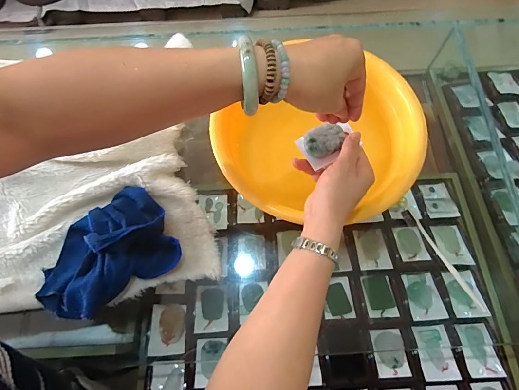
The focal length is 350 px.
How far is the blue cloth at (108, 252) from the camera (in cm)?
48.0
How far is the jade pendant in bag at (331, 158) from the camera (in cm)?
42.8
